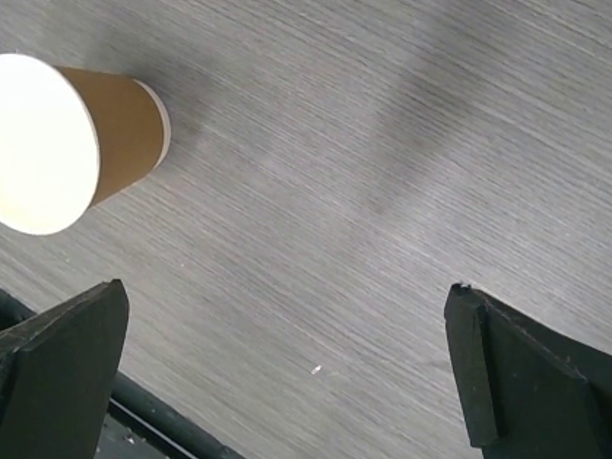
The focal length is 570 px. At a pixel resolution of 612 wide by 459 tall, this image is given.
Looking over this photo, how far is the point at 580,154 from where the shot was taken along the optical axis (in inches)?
11.32

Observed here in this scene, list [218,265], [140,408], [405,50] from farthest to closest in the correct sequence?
[140,408]
[218,265]
[405,50]

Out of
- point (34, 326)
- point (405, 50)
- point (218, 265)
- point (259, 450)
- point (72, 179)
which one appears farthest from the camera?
point (259, 450)

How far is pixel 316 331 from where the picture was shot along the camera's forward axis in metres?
0.361

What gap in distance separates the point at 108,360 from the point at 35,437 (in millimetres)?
38

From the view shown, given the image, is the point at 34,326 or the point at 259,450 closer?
the point at 34,326

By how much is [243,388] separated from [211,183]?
0.142 meters

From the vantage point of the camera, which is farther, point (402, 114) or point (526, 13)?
point (402, 114)

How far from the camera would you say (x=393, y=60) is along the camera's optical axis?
0.302m

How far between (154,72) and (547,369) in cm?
30.7

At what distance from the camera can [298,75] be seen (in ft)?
1.048

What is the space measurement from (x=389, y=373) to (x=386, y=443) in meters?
0.051

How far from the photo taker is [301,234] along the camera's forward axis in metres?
0.345

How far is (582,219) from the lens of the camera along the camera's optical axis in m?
0.296

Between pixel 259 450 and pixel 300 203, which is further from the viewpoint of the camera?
pixel 259 450

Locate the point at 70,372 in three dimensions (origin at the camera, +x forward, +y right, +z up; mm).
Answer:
(113, -47, -29)

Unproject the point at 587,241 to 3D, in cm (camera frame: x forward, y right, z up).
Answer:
(29.8, 14.6, -0.6)

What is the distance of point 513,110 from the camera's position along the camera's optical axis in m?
0.291

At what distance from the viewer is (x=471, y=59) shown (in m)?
0.291

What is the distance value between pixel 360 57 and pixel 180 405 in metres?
0.270

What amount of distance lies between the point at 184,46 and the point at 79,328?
252 millimetres

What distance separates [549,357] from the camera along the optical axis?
95mm

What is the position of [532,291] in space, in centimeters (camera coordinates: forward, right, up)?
(31.4, 12.4, -3.4)
